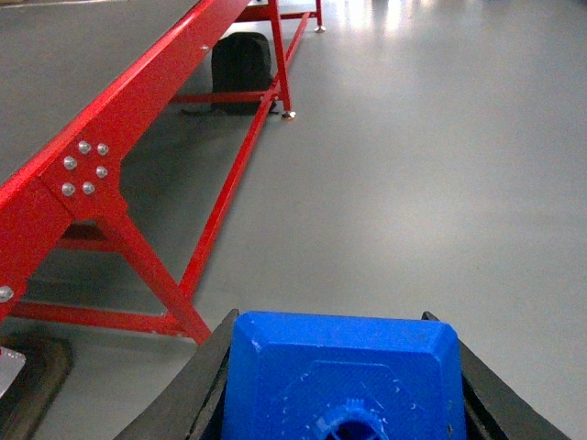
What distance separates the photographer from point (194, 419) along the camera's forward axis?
61mm

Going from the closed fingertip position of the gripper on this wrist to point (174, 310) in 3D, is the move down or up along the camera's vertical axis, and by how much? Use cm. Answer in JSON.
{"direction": "down", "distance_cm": 18.2}

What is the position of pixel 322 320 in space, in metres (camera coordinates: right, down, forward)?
(0.004, 0.018, 0.073)

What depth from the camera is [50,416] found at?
105.1 centimetres

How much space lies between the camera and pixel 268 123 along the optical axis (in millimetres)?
2051

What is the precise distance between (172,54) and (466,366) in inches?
37.13

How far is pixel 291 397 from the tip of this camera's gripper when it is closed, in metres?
0.04

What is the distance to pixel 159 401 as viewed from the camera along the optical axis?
2.73 inches

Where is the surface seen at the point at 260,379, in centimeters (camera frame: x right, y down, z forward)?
(-0.7, 2.7, 6.6)

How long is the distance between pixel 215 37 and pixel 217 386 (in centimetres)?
114.7

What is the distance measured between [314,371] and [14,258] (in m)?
0.54

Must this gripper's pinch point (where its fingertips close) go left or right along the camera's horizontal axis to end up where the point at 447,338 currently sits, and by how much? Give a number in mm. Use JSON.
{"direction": "right", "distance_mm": 19}

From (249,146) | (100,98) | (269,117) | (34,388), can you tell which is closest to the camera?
(100,98)

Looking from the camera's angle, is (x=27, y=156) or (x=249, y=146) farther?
(x=249, y=146)

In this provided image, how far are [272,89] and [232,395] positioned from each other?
6.832 ft

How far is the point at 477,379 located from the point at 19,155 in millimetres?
632

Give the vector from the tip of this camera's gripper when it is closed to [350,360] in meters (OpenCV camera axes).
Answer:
(0.000, 0.001, -0.034)

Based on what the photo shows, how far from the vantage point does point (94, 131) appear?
59.1 cm

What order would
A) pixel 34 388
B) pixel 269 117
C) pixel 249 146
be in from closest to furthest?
pixel 34 388 → pixel 249 146 → pixel 269 117

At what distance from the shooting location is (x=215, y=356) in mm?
69

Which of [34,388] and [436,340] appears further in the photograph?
[34,388]

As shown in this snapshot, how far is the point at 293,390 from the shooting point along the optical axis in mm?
66

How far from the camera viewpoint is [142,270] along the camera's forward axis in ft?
2.55

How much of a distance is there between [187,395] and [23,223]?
53.8 cm

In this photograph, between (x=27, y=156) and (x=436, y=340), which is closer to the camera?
(x=436, y=340)

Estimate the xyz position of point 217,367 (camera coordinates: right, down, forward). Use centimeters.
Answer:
(-1.5, 2.6, 6.8)

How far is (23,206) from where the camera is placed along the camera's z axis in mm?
477
